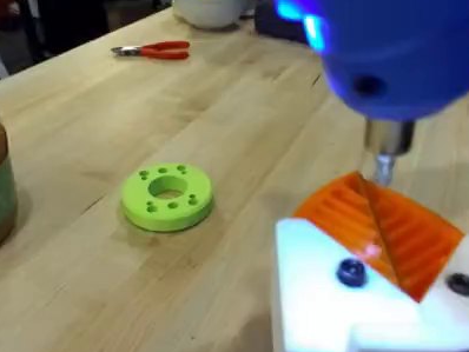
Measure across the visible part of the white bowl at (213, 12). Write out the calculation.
True span ≈ 13.7 cm
Edges: (173, 4), (244, 4)
Span in the image = 244 - 173 = 71 px
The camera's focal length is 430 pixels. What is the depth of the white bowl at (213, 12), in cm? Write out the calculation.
Distance = focal length * true span / span in the image = 430 * 13.7 / 71 = 83.0 cm
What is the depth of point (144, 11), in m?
1.939
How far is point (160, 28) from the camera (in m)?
0.863
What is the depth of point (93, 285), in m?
0.349
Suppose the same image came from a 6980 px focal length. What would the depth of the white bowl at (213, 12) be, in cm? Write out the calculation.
Distance = focal length * true span / span in the image = 6980 * 13.7 / 71 = 1346.8 cm
